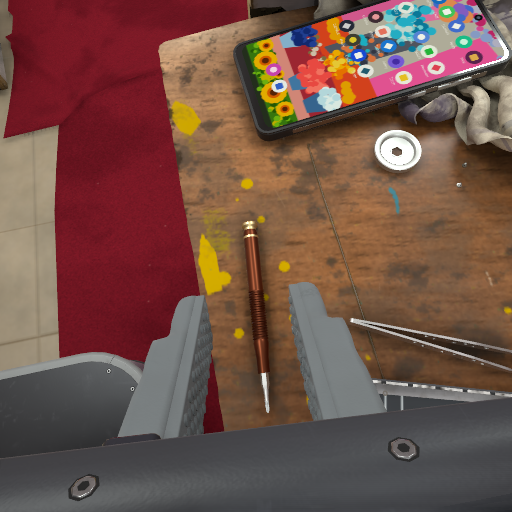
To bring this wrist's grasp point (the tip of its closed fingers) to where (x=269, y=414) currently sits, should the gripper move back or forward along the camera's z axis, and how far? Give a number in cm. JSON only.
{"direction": "forward", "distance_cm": 6.0}

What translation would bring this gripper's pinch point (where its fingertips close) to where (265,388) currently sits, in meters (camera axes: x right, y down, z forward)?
(0.007, 0.048, 0.059)

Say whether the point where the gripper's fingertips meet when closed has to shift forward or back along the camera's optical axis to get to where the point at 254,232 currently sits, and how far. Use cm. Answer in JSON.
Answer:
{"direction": "forward", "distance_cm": 8.7}

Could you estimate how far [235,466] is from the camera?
0.066m

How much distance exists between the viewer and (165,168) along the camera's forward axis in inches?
45.34

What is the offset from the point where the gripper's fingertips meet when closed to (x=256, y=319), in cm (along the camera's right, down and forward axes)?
(0.3, 1.3, 6.9)

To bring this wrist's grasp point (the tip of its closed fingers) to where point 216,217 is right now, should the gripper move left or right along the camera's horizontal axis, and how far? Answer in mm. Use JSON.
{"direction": "left", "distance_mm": 22}

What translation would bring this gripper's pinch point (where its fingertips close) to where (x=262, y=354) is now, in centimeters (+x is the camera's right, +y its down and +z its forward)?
(0.6, 3.1, 6.3)

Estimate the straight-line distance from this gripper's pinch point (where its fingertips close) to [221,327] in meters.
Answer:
0.081

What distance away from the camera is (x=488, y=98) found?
0.859ft

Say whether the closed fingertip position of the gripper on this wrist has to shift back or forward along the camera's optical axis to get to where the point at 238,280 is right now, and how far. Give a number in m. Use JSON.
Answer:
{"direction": "forward", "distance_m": 0.086}

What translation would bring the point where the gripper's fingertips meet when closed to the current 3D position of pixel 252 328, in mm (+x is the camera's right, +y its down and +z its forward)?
(0, 18, 70)

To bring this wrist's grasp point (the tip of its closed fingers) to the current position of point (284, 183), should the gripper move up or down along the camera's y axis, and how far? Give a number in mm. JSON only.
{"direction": "up", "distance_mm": 68}

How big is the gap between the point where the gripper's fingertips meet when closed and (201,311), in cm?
2.3

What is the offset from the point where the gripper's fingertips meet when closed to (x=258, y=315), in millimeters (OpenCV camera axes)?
(4, 11, 69)

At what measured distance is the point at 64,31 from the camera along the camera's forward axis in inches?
52.45

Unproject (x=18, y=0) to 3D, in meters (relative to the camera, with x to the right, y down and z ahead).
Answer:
(-0.769, -0.827, 1.362)

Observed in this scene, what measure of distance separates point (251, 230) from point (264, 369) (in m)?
0.080
